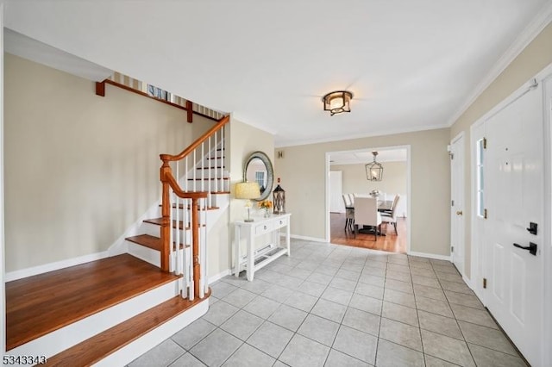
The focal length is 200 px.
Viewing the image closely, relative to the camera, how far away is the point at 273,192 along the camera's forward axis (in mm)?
4016

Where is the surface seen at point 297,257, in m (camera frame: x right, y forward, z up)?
(0.40, 3.64, -1.35)

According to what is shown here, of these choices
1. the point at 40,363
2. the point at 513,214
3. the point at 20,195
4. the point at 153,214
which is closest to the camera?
the point at 40,363

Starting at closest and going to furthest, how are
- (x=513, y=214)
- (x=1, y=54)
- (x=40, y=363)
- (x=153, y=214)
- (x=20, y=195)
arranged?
(x=1, y=54) < (x=40, y=363) < (x=513, y=214) < (x=20, y=195) < (x=153, y=214)

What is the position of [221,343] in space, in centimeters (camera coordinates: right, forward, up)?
(-46, 165, -133)

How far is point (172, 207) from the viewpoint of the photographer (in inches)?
107

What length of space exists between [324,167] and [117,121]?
12.5ft

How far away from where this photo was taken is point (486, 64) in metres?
1.80

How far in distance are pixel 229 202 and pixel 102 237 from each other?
163 centimetres

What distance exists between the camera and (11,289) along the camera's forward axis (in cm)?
178

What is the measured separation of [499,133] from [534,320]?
1.52 m

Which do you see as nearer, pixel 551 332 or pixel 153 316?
pixel 551 332

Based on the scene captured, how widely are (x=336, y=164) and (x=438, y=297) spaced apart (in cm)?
736

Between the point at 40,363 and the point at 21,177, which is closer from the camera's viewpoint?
the point at 40,363

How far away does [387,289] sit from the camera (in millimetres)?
2490

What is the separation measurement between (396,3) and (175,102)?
3.23m

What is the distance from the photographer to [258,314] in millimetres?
2020

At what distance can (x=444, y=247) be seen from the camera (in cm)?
345

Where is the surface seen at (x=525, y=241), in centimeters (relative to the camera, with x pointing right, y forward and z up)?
(187, 148, -44)

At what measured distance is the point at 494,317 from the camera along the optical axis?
1.91 meters

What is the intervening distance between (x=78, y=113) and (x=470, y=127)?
480 cm

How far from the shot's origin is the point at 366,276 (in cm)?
286

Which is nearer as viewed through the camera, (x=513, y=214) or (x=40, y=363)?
(x=40, y=363)
